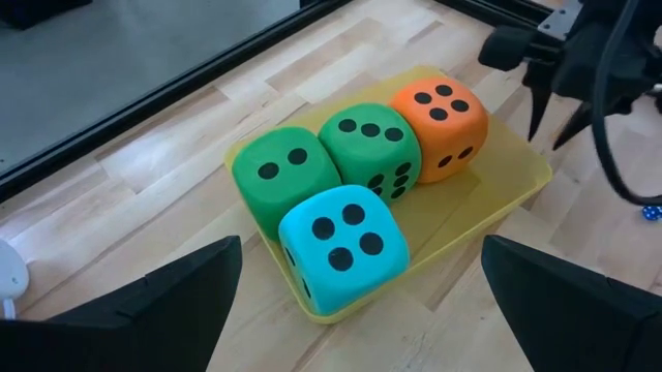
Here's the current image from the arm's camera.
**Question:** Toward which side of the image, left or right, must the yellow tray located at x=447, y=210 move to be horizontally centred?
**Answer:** left

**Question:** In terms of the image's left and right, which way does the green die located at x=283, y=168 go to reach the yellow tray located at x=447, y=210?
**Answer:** right

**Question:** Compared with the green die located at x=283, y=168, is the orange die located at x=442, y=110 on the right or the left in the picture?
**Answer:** right

